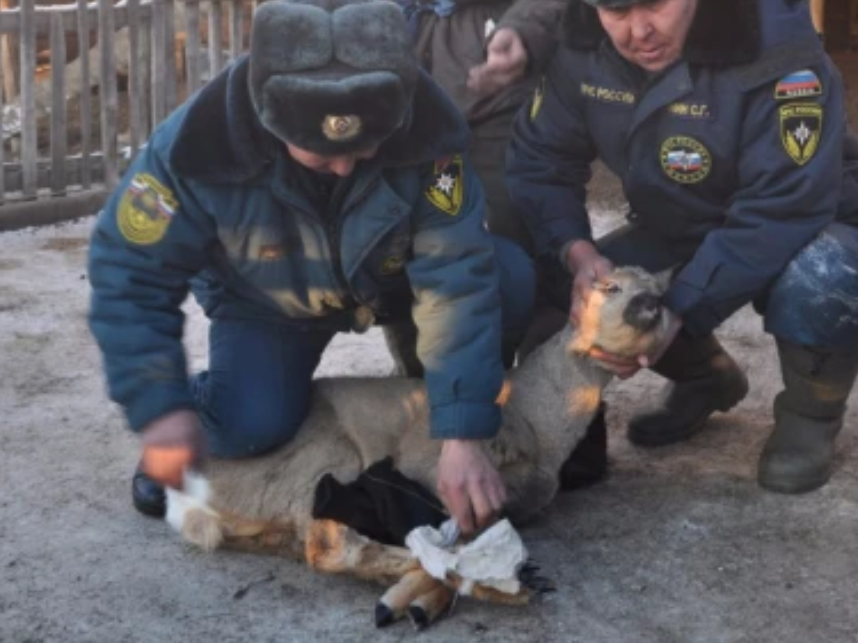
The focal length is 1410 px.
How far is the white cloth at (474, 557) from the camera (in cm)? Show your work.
Edges: (410, 552), (528, 552)
Physical size ≈ 24.4 cm
Size in pixels = 528 - 410 = 118 px
Distance = focal length * physical size / size in pixels = 1410 * 24.4 / 118 = 291.6 cm
